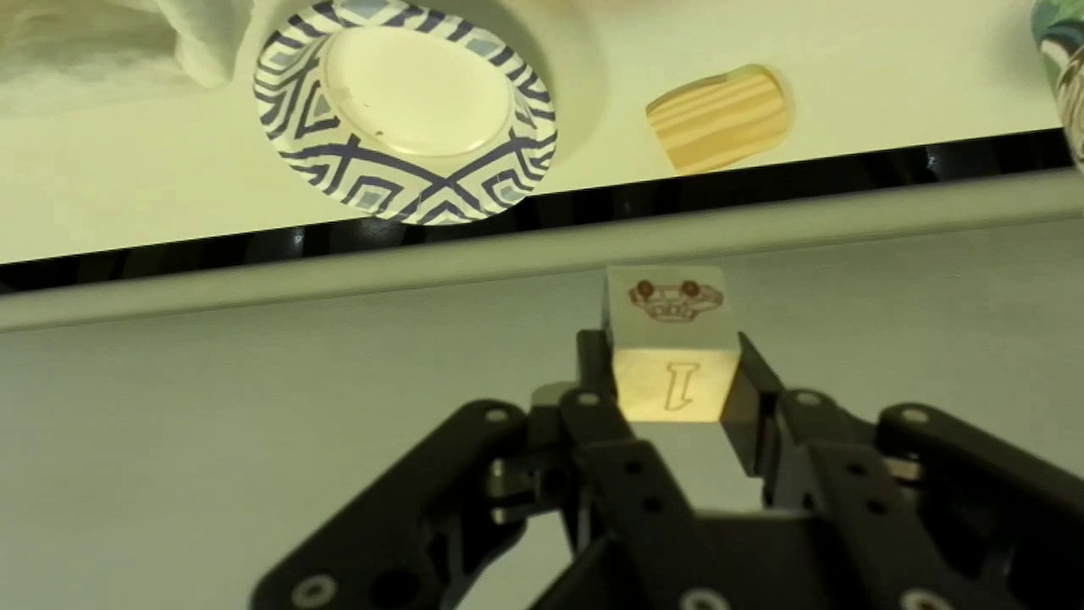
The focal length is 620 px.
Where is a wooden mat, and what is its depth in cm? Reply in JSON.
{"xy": [720, 120], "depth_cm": 34.3}
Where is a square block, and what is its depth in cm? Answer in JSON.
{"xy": [675, 385], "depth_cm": 15.4}
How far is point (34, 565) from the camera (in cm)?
44.1
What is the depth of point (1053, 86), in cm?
27.0
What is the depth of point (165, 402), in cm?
49.1
